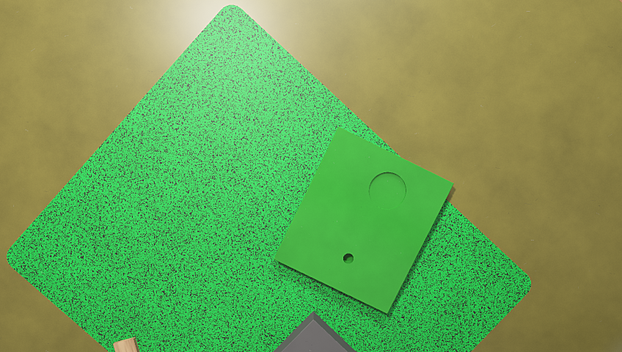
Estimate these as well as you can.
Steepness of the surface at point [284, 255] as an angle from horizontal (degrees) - 0°
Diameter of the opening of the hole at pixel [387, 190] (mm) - 41 mm
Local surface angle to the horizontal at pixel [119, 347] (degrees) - 1°
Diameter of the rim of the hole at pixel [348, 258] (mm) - 12 mm
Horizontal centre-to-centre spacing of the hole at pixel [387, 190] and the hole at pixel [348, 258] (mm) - 87 mm
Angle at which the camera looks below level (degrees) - 87°
